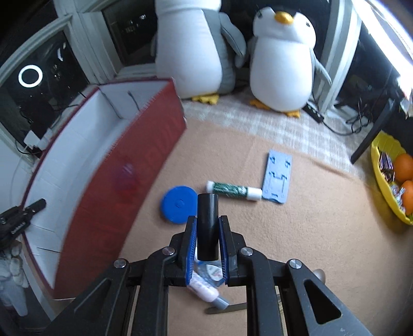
> Camera distance of the spot at pixel column 130, row 236?
I'd say 195 millimeters.
> Is the spot at pixel column 97, row 107 further away from the camera than the flat light-blue plastic stand at pixel column 277, row 178? Reply YES or NO.
YES
> In this picture, how far from the camera is the short black plastic cylinder at pixel column 208, row 220?
It's 113 millimeters away.
> What's the distance from my viewpoint to the tan felt mat at pixel column 309, row 245?
About 167 millimeters.
> how far between the green-and-white tube at pixel column 234, row 190 and the flat light-blue plastic stand at pixel column 277, row 178
Just about 68 millimeters.
